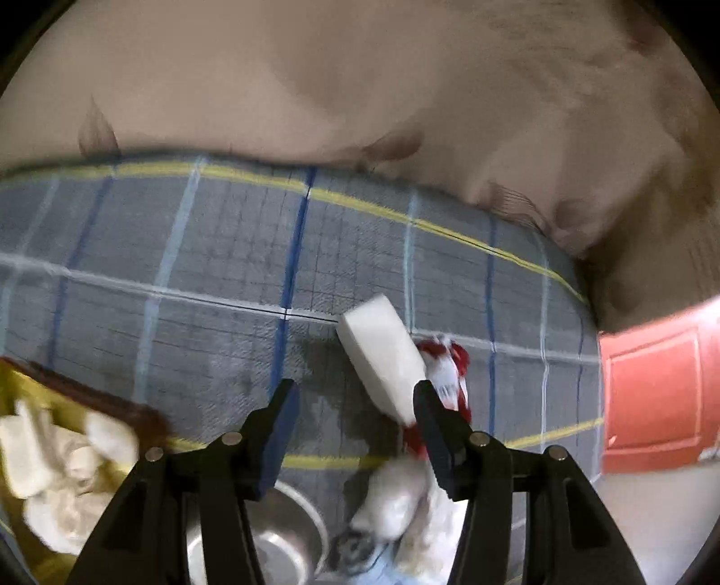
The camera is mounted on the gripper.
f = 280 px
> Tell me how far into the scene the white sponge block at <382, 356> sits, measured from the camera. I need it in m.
~0.151 metres
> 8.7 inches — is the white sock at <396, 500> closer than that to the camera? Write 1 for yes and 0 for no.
1
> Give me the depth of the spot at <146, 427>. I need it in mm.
~139 millimetres
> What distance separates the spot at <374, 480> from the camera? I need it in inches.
~6.7 inches
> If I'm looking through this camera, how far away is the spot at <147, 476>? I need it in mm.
~52 millimetres
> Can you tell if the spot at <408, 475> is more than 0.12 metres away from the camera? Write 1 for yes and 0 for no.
1
